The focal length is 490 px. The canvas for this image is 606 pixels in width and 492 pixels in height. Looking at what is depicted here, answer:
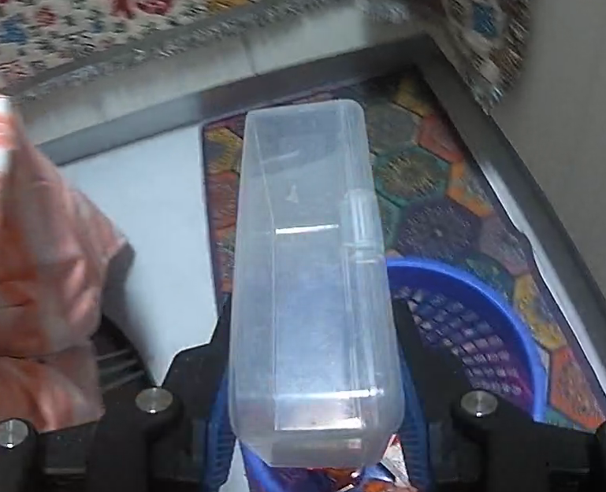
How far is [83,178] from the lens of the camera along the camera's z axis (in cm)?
96.4

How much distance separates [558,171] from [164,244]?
63.6 centimetres

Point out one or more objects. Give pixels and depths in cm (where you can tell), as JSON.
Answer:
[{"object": "blue trash basket", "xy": [490, 330], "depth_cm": 42.7}, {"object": "patterned floor mat", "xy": [443, 188], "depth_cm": 78.5}, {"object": "clear plastic box", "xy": [309, 267]}]

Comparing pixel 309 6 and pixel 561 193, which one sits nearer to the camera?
pixel 561 193

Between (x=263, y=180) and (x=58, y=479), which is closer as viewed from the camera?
(x=58, y=479)

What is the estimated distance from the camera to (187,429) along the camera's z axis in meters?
0.078

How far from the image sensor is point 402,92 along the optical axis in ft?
3.068

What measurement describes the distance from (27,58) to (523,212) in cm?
88.3

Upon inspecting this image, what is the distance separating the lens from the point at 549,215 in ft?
2.252

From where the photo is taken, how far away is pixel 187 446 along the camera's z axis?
0.074 metres

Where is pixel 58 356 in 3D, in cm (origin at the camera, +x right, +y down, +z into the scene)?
(-22.2, 10.7, 39.9)

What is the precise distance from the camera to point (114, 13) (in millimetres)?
689

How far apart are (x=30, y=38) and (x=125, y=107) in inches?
9.72

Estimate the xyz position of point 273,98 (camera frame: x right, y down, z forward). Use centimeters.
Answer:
(-6.3, -30.2, 97.0)

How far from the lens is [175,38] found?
0.758m

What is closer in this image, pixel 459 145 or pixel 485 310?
pixel 485 310

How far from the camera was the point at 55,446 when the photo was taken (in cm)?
7.1

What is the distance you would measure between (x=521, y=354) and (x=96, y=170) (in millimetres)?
896
